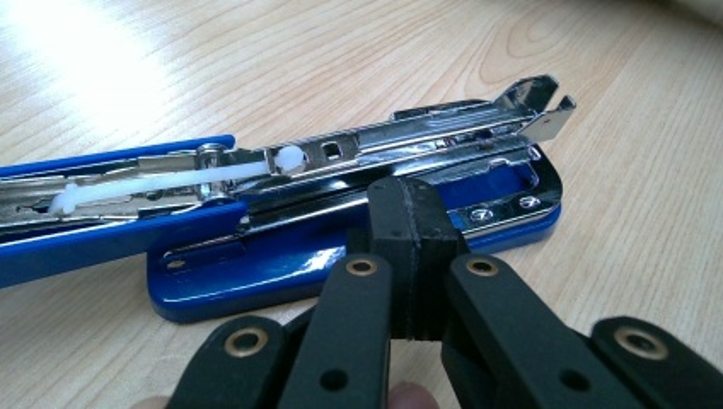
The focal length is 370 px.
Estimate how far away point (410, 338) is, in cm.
7.9
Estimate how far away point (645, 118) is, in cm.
17.0
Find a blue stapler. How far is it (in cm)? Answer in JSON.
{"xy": [237, 217], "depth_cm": 9.1}
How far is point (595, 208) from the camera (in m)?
0.14
